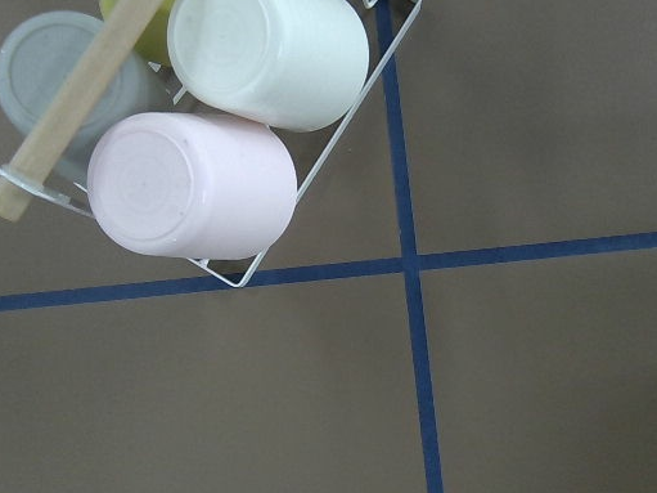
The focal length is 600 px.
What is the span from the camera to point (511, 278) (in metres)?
0.38

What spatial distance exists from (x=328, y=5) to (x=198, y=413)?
25.7 centimetres

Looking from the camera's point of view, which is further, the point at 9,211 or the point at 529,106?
the point at 529,106

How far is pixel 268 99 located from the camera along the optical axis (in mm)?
254

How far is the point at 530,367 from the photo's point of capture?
1.235ft

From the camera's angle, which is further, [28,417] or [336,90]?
[28,417]

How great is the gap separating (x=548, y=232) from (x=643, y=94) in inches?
4.31

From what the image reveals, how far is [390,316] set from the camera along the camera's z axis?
0.38m

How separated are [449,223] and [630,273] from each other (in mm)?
117

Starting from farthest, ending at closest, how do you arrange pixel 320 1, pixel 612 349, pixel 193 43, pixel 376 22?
pixel 376 22 → pixel 612 349 → pixel 320 1 → pixel 193 43

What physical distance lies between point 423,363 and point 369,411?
0.150 feet

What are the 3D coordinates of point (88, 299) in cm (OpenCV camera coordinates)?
(-15.9, 3.5, 39.4)

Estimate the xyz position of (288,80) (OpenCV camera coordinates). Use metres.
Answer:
(-0.017, -0.070, 0.252)

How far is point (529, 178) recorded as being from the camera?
0.39m

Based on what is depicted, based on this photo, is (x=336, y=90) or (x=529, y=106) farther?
(x=529, y=106)

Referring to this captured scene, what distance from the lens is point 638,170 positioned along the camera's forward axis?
1.263ft

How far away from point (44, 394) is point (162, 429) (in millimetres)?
82

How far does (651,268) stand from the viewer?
1.243ft

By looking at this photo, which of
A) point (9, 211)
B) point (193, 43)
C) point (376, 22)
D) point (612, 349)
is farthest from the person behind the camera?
point (376, 22)

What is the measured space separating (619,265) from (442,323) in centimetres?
11.7

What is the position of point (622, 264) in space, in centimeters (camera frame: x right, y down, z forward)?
(18.6, 1.1, 38.0)

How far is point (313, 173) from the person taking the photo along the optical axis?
0.39 metres

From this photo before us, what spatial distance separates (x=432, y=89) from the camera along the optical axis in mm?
397
